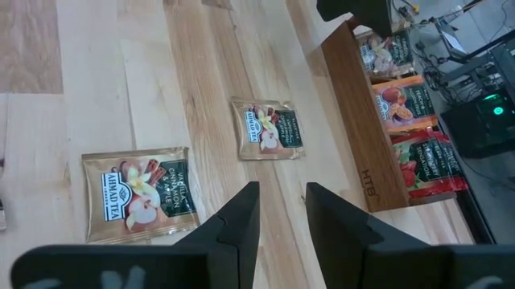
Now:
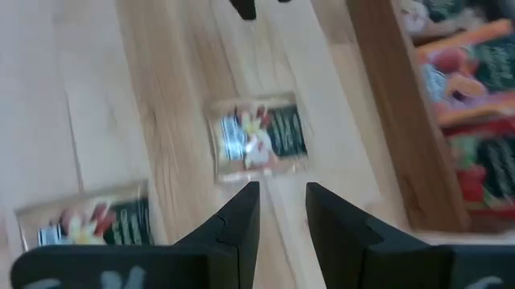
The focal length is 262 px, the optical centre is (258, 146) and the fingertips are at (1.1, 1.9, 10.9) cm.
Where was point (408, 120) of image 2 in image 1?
[367, 131]
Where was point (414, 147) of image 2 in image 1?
[372, 149]
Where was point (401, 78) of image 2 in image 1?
[362, 103]
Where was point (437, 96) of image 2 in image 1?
[385, 116]
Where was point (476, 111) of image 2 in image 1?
[407, 127]
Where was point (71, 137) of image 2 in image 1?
[127, 103]
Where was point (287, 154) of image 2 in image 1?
[289, 144]
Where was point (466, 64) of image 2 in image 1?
[401, 98]
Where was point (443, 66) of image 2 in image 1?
[388, 98]
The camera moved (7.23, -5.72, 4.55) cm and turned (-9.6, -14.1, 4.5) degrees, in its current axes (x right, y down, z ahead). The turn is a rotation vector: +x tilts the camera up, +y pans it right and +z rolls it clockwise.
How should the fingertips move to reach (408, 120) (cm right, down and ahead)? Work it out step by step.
In image 1: (367, 131)
Lens distortion: small
Without the rotation = (367, 131) rotated by (9.6, 14.1, -4.5) degrees = (454, 67)
Disparity in y = 67 - 120 = -53 px
Pixels from centre = 67 - 146 = -79 px
Depth = (focal length * move down - pixels from centre * move ahead) / disparity = (262 * (-5.72) - (-79) * 4.55) / (-53) = (-1498.64 - (-359.45)) / (-53) = -1139.19 / (-53) = 21.5 cm
Right of the camera = (x - centre x) * depth / focal length = (408 - 258) * 21.5 / 262 = 12.3 cm
Down from the camera = (y - centre y) * depth / focal length = (120 - 146) * 21.5 / 262 = -2.1 cm
From the fingertips = (right, down, depth) - fingertips = (12.3, -2.1, 21.5) - (1.1, 1.9, 10.9) = (11.2, -4.0, 10.6) cm
Would the fingertips close on that exact spot? no
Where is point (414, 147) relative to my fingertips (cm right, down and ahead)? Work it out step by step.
In image 1: (372, 149)
Lens distortion: small
Without the rotation = (372, 149) rotated by (9.6, 14.1, -4.5) degrees = (461, 88)
Disparity in y = 88 - 147 = -59 px
Pixels from centre = 88 - 146 = -58 px
Depth = (focal length * move down - pixels from centre * move ahead) / disparity = (262 * (-5.72) - (-58) * 4.55) / (-59) = (-1498.64 - (-263.9)) / (-59) = -1234.74 / (-59) = 20.9 cm
Right of the camera ≈ 12.6 cm
Down from the camera ≈ 0.1 cm
From the fingertips = (right, down, depth) - fingertips = (12.6, 0.1, 20.9) - (1.1, 1.9, 10.9) = (11.5, -1.8, 10.0) cm
Would the fingertips close on that exact spot? no
